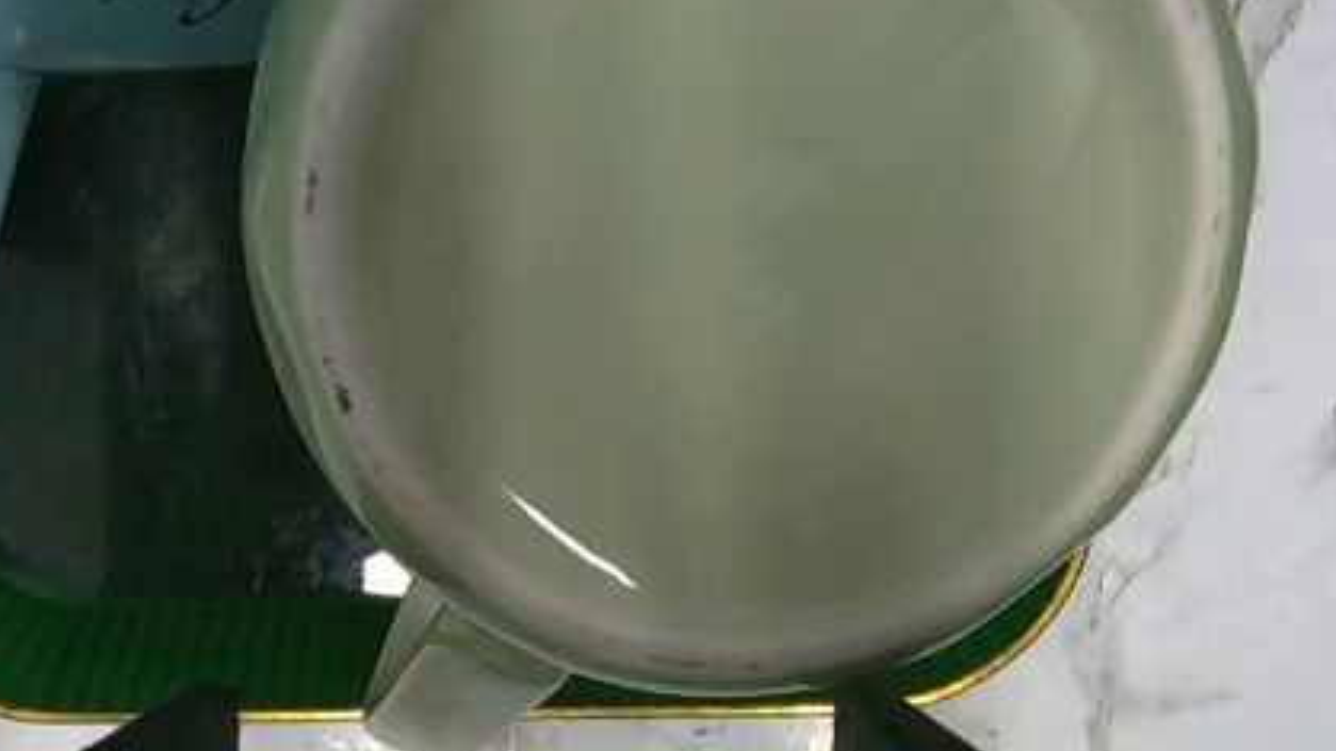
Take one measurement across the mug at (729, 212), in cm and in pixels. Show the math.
Real size ≈ 7.6 cm
Opposite edges: (258, 308), (1251, 107)
Size in pixels = √((1251 − 258)² + (308 − 107)²) = 1013 px
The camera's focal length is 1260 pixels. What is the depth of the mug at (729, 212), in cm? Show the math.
Distance from the camera = focal length × real size ÷ size in pixels = 1260 × 7.6 ÷ 1013 = 9.5 cm
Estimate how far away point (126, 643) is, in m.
0.19
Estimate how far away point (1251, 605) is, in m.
0.21
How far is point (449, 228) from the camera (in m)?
0.09
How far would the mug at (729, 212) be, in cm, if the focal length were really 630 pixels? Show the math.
Distance from the camera = focal length × real size ÷ size in pixels = 630 × 7.6 ÷ 1013 = 4.7 cm
